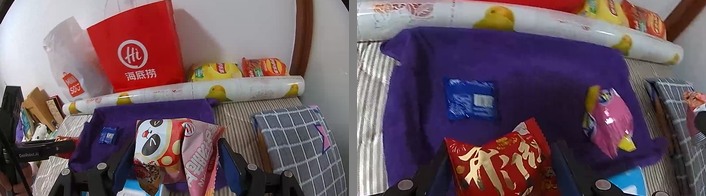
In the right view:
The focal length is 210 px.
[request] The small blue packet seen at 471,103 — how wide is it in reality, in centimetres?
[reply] 5.6 cm
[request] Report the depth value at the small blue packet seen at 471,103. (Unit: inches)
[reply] 8.9 in
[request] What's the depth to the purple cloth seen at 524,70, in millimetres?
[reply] 291 mm
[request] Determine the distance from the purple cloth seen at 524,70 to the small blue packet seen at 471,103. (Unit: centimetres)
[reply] 9.9 cm
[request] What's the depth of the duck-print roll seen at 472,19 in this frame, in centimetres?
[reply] 25.1 cm
